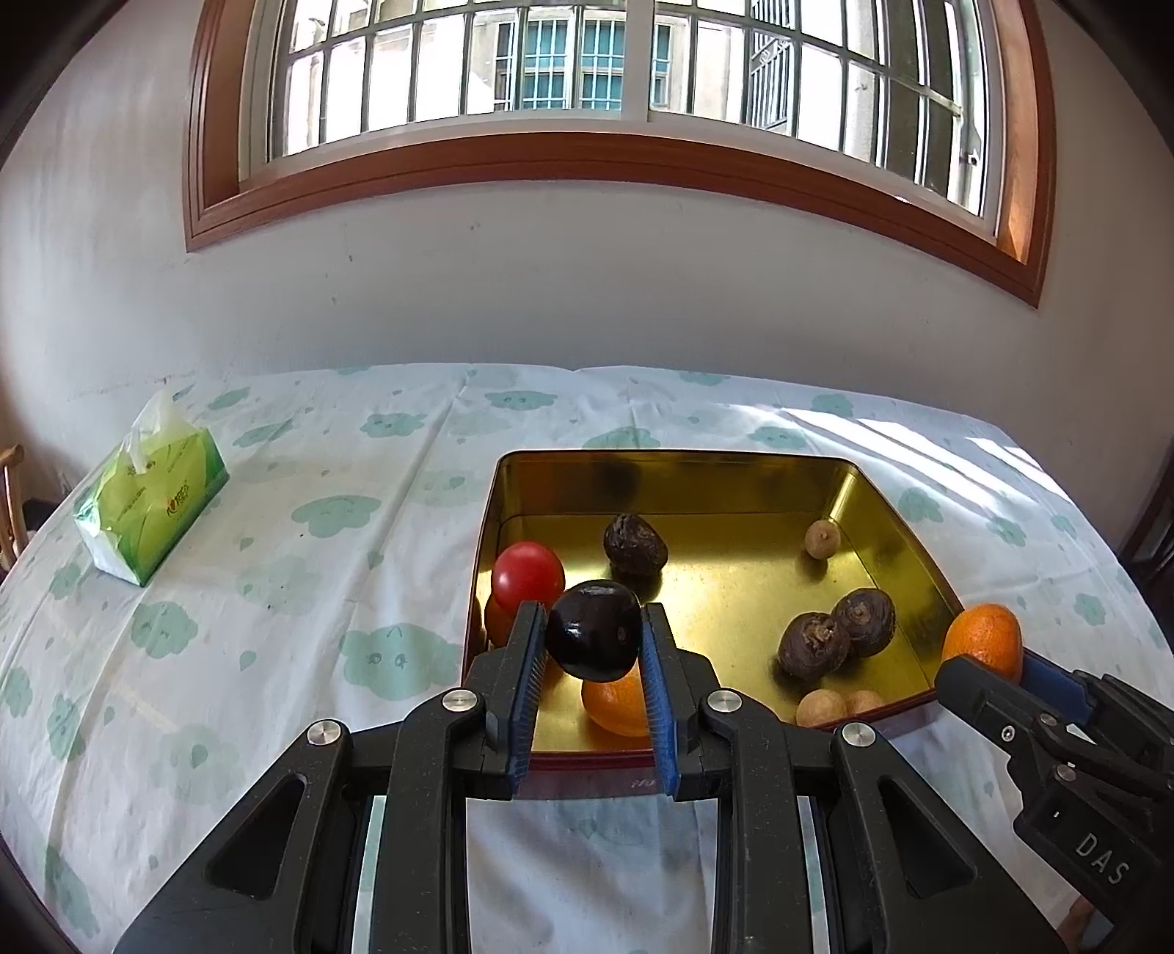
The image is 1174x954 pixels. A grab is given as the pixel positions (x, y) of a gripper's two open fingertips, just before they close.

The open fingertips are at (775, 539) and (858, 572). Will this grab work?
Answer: No

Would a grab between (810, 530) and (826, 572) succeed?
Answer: Yes

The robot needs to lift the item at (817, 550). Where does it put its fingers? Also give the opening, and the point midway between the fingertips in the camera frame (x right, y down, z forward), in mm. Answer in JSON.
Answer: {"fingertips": [[801, 530], [837, 572]], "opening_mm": 41, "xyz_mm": [147, 34, 262]}

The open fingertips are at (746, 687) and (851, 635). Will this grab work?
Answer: No

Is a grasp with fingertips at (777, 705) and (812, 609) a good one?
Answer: Yes

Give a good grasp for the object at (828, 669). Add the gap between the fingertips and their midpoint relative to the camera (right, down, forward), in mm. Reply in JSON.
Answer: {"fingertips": [[763, 627], [847, 687]], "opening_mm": 56, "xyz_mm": [108, 80, 198]}

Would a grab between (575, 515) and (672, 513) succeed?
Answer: No

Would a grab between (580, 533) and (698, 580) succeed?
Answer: Yes

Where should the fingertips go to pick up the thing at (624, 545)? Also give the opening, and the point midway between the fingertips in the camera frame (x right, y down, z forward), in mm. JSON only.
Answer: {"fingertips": [[592, 551], [677, 561]], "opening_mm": 48, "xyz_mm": [25, 33, 252]}

